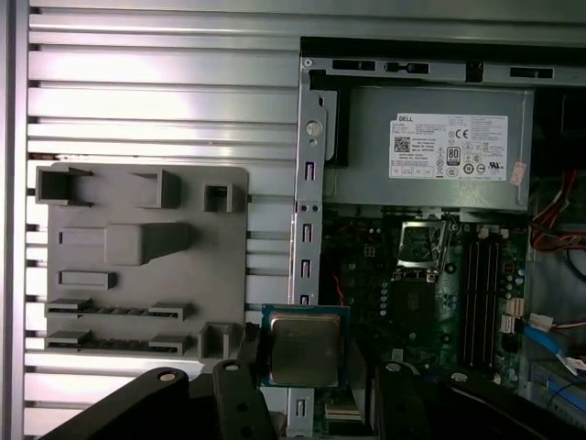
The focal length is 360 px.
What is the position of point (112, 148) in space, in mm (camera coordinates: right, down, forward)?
(-198, -86, 400)

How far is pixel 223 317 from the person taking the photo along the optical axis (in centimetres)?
39.6

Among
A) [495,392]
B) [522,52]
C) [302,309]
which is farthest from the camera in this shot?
[522,52]

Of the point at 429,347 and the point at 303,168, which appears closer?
the point at 303,168

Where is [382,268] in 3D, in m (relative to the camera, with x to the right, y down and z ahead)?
(0.095, 0.043, 0.380)

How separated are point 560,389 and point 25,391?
0.57m

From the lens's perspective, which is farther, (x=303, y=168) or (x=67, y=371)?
(x=67, y=371)

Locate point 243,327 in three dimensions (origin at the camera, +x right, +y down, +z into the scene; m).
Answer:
(-0.052, 0.110, 0.395)

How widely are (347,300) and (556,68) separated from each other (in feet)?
0.84

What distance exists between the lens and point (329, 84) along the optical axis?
0.23 metres

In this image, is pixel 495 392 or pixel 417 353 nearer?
pixel 495 392

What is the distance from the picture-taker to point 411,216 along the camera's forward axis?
0.38 metres

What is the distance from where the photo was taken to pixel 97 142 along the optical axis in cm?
40.0

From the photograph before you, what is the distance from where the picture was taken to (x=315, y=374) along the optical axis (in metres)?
0.15

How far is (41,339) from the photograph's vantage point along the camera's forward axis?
1.331ft

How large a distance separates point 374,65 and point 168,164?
0.26m

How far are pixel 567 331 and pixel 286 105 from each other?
394mm

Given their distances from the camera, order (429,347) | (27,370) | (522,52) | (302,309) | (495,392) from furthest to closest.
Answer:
(27,370) > (429,347) > (522,52) > (302,309) > (495,392)

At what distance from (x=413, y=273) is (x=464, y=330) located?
0.268 feet

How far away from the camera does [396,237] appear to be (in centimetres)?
37.9

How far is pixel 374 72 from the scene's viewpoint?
0.23 meters

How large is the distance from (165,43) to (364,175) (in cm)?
29.6

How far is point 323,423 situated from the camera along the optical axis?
384 mm
